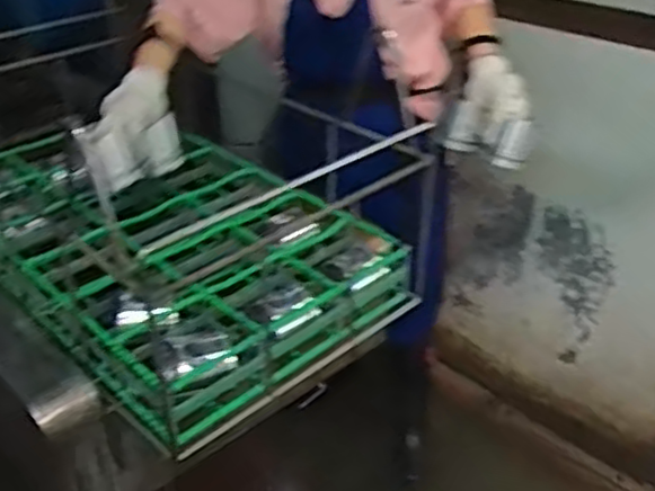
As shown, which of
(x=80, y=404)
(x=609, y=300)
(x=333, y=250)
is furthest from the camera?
(x=609, y=300)

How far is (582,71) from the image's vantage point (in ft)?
4.71

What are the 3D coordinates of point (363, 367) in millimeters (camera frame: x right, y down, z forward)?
(88, 300, 1847)

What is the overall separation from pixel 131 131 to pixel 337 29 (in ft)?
1.41

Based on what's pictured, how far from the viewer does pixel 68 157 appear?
4.950 ft

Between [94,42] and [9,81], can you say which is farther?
[9,81]

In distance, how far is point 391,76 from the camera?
4.139 feet

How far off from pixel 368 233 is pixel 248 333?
1.107 feet

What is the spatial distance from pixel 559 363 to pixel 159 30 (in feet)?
3.85

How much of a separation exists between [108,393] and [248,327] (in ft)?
0.72

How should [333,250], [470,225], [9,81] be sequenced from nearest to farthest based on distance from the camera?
[333,250] → [470,225] → [9,81]

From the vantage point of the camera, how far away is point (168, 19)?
4.333ft

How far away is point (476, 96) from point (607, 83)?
28.5 centimetres

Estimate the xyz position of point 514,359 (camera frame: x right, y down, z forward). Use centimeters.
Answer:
(47.2, 28.9, 190.5)

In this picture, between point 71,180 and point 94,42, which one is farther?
point 94,42

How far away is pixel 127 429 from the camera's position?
107.5 centimetres

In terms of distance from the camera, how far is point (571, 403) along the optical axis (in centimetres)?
181.7

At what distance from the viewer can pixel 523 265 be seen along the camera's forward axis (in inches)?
68.94

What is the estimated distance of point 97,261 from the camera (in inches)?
49.36

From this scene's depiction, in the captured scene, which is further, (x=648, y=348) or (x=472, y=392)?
(x=472, y=392)

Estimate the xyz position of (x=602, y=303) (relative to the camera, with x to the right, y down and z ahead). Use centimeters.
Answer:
(60.3, 12.7, 165.6)

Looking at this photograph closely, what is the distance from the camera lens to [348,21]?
1313 millimetres

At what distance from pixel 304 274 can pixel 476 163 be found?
2.189ft
